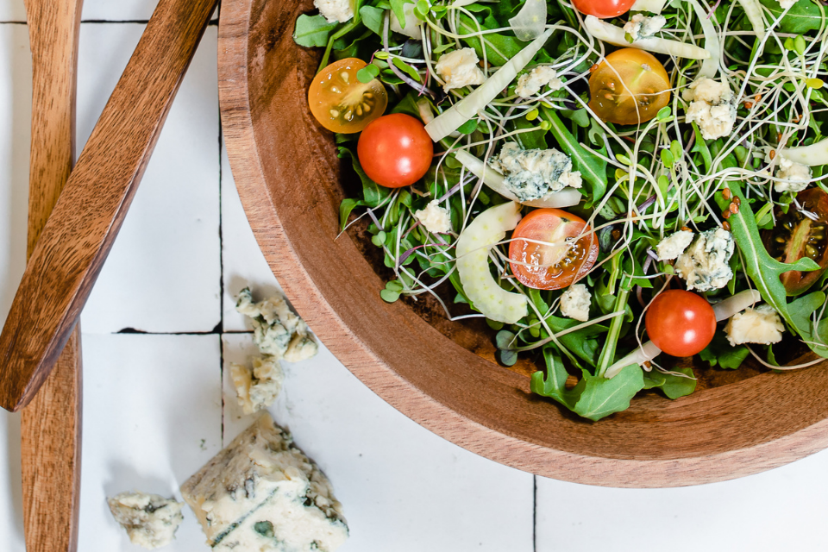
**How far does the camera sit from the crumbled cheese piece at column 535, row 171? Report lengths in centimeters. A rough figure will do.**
Roughly 21 centimetres.

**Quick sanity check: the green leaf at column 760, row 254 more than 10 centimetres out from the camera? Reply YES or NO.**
YES.

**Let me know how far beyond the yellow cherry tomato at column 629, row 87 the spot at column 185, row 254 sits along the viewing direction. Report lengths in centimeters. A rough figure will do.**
Roughly 8 centimetres.

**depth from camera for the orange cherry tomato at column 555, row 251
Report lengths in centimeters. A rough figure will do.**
Roughly 22 centimetres.

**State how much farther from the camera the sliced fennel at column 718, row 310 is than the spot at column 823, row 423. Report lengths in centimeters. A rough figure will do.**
Roughly 3 centimetres.

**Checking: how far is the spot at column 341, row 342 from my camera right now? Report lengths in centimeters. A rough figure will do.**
Roughly 21 centimetres.

